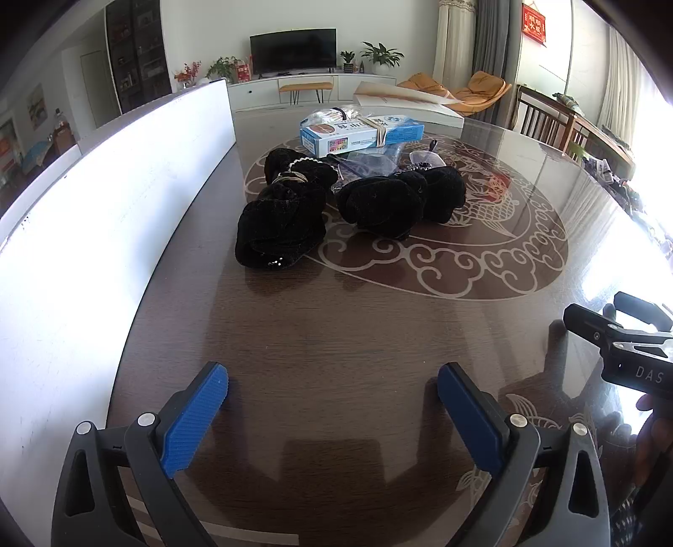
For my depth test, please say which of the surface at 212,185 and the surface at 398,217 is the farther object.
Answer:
the surface at 212,185
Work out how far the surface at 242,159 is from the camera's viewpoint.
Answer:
26.6 centimeters
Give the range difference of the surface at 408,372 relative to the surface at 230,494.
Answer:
3.6 centimeters
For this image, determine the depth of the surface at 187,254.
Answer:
16.8 centimeters
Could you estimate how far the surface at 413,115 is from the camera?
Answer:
37.2 centimeters
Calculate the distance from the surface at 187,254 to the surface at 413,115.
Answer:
44.0 centimeters
